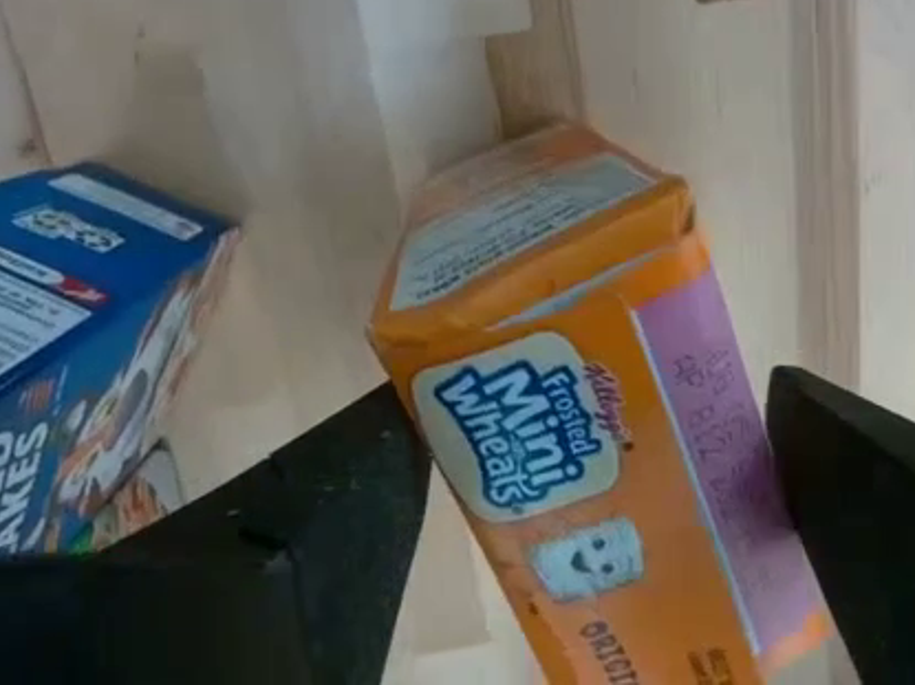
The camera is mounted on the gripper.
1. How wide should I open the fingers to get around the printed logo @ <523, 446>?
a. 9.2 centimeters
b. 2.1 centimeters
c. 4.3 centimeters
b. 2.1 centimeters
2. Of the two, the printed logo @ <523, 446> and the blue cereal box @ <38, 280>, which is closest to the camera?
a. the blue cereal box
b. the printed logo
b. the printed logo
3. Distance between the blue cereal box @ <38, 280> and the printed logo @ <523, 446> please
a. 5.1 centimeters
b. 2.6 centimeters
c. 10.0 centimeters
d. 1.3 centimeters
c. 10.0 centimeters
